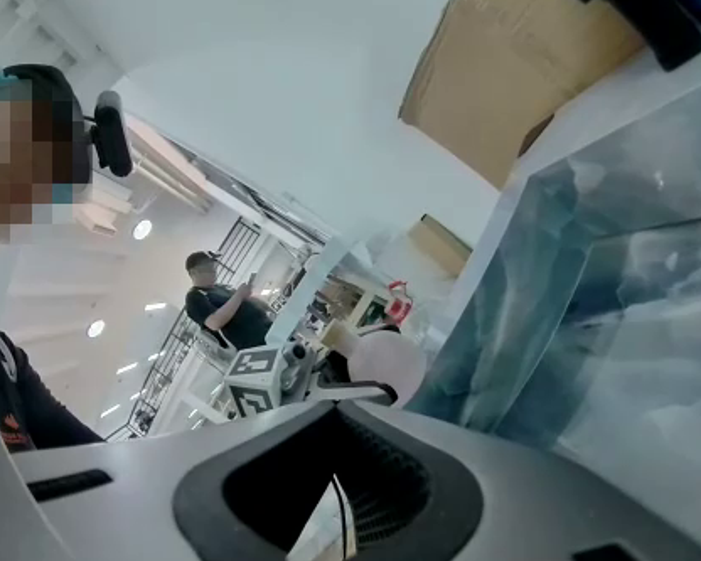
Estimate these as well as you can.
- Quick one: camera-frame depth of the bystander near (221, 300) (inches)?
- 62.2 inches
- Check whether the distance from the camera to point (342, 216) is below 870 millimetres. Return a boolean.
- false
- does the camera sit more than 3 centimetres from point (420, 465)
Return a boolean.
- true
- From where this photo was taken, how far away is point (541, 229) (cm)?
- 25.6 centimetres
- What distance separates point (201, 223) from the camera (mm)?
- 6017 millimetres
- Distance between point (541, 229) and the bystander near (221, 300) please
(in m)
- 1.720 metres
